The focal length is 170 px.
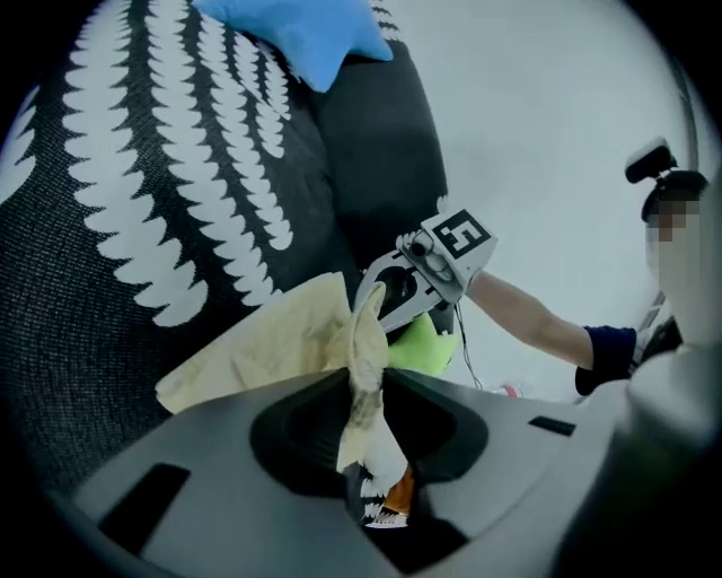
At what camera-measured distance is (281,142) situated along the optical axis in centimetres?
17.6

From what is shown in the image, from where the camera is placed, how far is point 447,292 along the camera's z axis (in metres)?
0.188

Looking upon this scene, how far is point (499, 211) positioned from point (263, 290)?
0.602 meters

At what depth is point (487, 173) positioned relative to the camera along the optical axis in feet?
1.151

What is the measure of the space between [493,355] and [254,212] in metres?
1.059

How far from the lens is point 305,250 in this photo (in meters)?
0.222

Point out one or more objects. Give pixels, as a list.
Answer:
- blue pillow (304, 27)

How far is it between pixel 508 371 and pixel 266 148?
1367 mm

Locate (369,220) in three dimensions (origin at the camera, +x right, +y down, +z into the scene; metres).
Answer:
(0.014, -0.160, 0.378)

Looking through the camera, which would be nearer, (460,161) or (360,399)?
(360,399)

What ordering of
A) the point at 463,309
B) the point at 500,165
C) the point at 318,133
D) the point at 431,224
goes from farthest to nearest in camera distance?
the point at 463,309
the point at 500,165
the point at 318,133
the point at 431,224

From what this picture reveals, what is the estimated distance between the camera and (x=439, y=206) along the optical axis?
37.5 cm

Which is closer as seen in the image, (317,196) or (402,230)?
(317,196)

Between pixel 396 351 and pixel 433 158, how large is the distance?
0.499m

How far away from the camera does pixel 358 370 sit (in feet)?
0.313

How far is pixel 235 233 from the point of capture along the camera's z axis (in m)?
0.117

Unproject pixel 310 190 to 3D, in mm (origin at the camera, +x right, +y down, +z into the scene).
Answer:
(-87, -164, 252)

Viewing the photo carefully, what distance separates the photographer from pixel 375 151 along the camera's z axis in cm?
30.3
